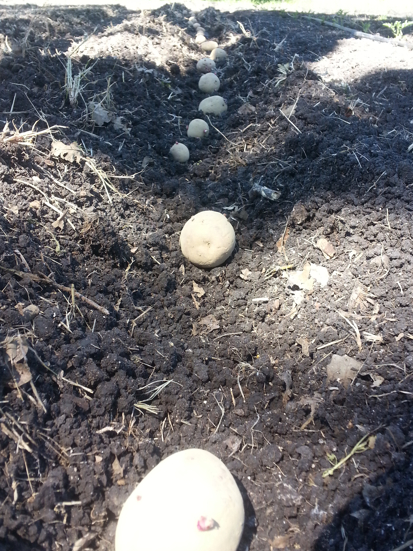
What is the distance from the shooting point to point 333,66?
6.06 meters

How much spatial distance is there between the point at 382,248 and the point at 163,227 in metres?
1.57

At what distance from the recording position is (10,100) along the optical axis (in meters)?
3.81

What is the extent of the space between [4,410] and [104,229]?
1446 mm

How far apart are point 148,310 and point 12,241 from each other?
0.91 m

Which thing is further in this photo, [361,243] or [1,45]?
[1,45]

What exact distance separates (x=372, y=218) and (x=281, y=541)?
2.04m

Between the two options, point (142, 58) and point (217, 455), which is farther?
point (142, 58)

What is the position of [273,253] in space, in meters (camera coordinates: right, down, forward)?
(0.48, -0.16, 3.41)

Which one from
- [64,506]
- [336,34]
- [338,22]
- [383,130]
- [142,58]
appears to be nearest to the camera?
[64,506]

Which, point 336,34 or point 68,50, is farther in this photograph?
point 336,34

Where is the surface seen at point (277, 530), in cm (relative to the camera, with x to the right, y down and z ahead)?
(31, 112, 213)

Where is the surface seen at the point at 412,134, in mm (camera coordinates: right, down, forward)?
(1832, -1257, 4232)

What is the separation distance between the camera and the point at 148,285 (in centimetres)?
324

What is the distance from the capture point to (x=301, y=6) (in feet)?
38.4

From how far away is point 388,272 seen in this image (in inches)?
115

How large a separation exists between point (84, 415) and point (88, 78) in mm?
3399

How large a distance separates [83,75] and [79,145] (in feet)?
3.05

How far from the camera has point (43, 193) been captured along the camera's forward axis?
3254 millimetres

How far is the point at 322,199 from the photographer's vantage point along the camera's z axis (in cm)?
341

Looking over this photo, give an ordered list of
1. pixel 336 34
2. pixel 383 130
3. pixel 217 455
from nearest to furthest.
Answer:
1. pixel 217 455
2. pixel 383 130
3. pixel 336 34

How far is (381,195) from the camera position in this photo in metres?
3.25

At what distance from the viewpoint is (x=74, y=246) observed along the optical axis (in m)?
3.12
